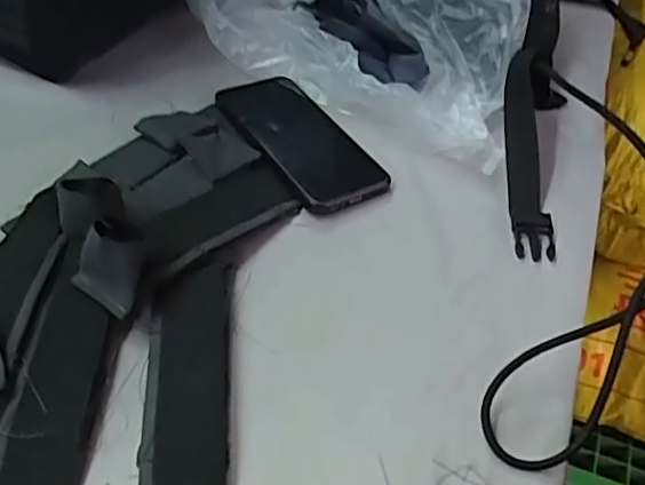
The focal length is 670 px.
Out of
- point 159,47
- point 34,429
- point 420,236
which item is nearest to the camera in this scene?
point 34,429

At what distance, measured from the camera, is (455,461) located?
38.1 cm

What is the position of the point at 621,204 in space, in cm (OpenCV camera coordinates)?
(37.7, -4.8, 84.3)

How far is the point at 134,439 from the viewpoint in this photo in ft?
1.192

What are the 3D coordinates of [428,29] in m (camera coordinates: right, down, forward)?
(0.096, -0.193, 0.605)

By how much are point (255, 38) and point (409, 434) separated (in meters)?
0.382

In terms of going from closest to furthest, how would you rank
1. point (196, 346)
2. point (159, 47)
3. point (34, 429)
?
1. point (34, 429)
2. point (196, 346)
3. point (159, 47)

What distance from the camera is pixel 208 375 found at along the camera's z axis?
402 mm

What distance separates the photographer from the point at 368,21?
1.935 ft

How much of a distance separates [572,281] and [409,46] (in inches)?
10.54

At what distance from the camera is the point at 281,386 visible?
0.407m

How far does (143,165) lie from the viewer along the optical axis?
1.704ft

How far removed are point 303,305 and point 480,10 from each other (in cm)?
31.2

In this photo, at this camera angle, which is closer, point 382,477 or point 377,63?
point 382,477

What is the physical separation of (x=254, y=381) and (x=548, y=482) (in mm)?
178

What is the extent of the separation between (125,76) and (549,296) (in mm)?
391

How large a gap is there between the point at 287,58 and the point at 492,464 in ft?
1.269

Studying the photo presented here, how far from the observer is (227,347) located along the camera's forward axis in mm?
421

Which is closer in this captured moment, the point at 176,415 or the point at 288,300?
the point at 176,415

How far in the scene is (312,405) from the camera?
39.8 cm

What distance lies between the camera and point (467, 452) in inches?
15.16

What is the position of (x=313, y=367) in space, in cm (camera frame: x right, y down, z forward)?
(-0.5, 7.8, 41.7)
